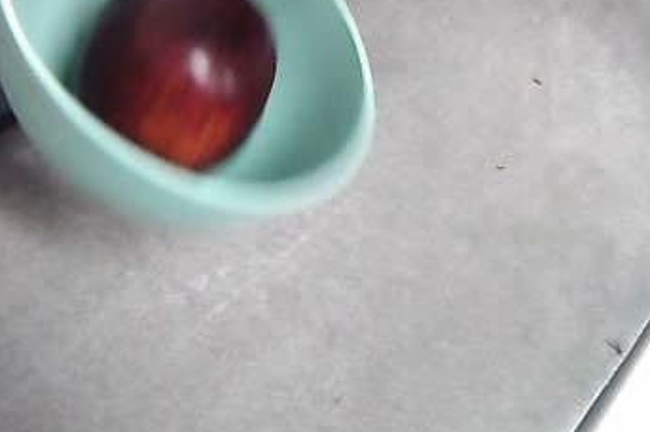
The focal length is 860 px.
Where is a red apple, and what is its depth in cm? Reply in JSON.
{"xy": [180, 52], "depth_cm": 27.1}
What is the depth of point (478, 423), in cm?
37.0
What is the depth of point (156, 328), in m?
0.332
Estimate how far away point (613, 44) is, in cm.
52.0
